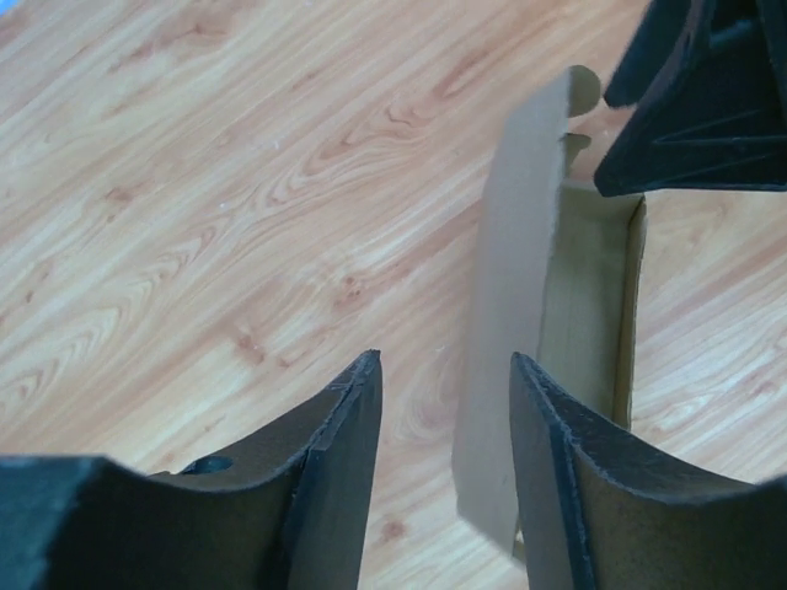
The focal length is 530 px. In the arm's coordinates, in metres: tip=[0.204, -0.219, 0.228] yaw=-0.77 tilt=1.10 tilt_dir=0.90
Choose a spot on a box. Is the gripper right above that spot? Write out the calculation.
Box: pixel (572, 338)
Where the gripper would land: (507, 390)
Offset right in the picture ≈ 0.044 m
Offset up in the picture ≈ 0.035 m
Picture right, in the arm's axes = (cos(yaw), sin(yaw)) = (cos(-0.77), sin(-0.77)) = (0.718, -0.696)
Picture up, in the arm's axes = (-sin(yaw), cos(yaw)) = (0.696, 0.718)
Move = offset right * picture right + offset up * picture up = 0.044 * (0.718, -0.696) + 0.035 * (0.696, 0.718) = (0.056, -0.005) m
Goal = tip + move = (0.204, -0.219) + (0.056, -0.005) = (0.260, -0.224) m
Length of the move = sqrt(0.056^2 + (-0.005)^2) = 0.056 m
Lined up (within 0.02 m)? 0.056 >= 0.02, so no
